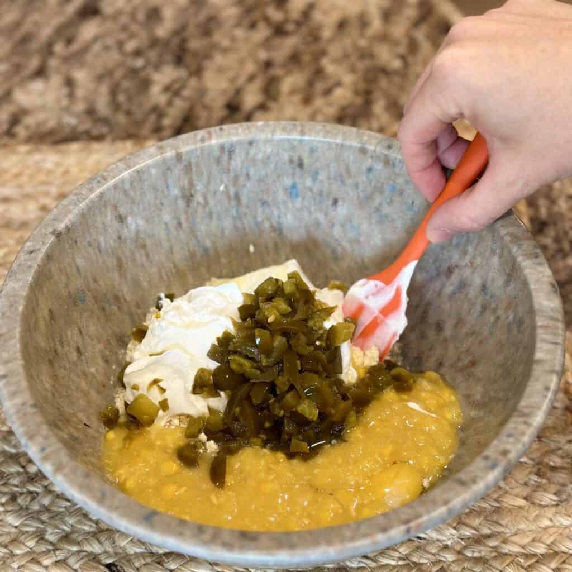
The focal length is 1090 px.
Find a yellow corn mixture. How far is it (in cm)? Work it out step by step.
Position in the image: (295, 484)
Endpoints: (126, 492), (455, 447)
Size in pixels = √((455 − 126)² + (492 − 447)²) = 332 px
Real size ≈ 14.5 cm
Depth = focal length × real size / size in pixels = 1090 × 14.5 / 332 = 47.6 cm
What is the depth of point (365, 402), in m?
0.507
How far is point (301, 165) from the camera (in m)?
0.571
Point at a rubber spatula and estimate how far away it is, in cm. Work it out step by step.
Position in the image: (394, 281)
Endpoints: (356, 344), (483, 138)
Size in pixels = √((483 − 356)² + (344 − 138)²) = 242 px
Real size ≈ 12.0 cm
Depth = focal length × real size / size in pixels = 1090 × 12.0 / 242 = 54.0 cm
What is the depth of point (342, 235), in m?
0.582
